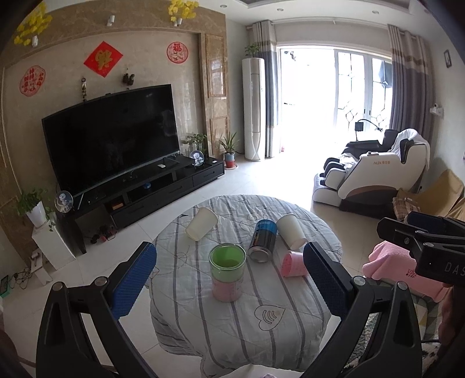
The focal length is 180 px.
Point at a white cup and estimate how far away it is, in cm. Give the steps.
Pixel: (205, 219)
Endpoints: (192, 239), (211, 211)
Size in the image = √((211 - 192)² + (239 - 211)²) = 34 px
Actual size ≈ 10.3 cm
Depth = focal length × actual size / size in the image = 180 × 10.3 / 34 = 54.5 cm
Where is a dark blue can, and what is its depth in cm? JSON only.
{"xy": [262, 246], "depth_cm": 42.7}
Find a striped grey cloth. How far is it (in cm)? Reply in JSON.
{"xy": [231, 336], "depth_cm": 27.6}
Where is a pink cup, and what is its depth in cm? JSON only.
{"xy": [293, 267], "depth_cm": 36.9}
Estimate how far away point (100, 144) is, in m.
1.360
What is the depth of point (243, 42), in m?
2.305
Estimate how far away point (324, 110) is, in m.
2.620
